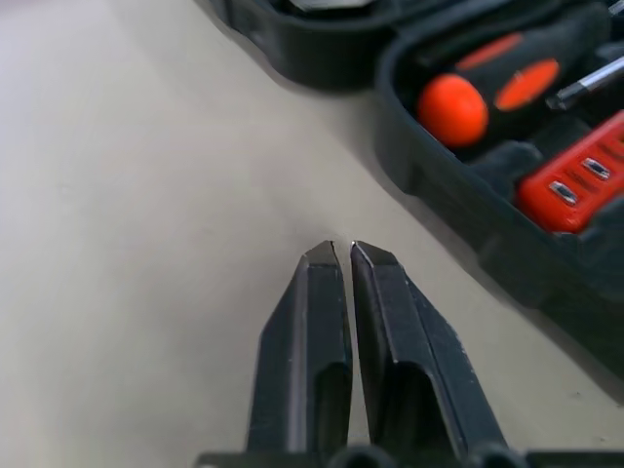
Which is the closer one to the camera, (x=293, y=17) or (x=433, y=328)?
(x=433, y=328)

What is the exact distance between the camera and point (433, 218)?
0.12m

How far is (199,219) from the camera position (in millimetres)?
124

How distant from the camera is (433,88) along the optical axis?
12.3 cm

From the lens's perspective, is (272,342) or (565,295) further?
(565,295)

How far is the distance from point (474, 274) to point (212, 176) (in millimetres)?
91

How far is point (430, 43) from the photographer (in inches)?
4.99

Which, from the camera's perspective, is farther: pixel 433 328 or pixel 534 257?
pixel 534 257

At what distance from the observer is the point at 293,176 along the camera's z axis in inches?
5.12

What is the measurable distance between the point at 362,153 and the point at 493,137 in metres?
0.04

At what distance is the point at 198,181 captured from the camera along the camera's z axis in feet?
0.43

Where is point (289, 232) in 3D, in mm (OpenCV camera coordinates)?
(-7, -1, 122)

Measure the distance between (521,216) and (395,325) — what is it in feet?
0.17

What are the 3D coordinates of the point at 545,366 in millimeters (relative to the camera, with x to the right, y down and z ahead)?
(63, 36, 103)

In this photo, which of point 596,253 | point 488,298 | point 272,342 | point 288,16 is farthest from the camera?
point 288,16

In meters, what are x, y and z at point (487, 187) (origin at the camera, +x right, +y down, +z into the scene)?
(0.046, -0.012, 0.100)

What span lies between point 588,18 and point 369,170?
0.324 feet

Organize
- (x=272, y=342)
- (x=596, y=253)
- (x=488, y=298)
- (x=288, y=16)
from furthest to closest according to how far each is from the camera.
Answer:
1. (x=288, y=16)
2. (x=488, y=298)
3. (x=596, y=253)
4. (x=272, y=342)

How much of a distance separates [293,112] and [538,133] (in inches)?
3.38

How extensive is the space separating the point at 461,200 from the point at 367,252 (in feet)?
0.10

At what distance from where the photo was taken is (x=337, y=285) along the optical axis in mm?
75

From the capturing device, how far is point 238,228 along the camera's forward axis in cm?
12.2

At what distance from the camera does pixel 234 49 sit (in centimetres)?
16.4
